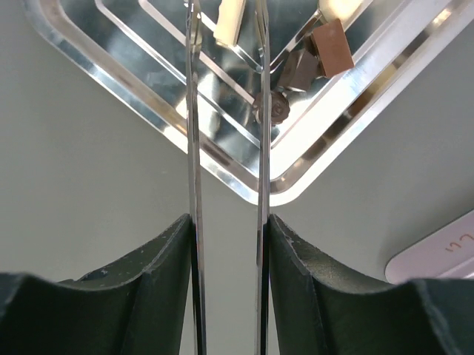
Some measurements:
- Looking at this frame, should the TCP go left to align with the chocolate at [331, 48]?
A) Yes
B) No
- B)
- quick check: the silver tray at [326, 148] left or right of the tool tip
A) right
B) left
- A)
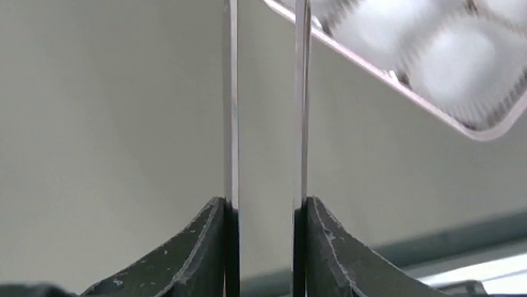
- Looking at this frame, should the TCP go left to align with the pink square box at [491, 115]?
A) No
B) Yes
- A)
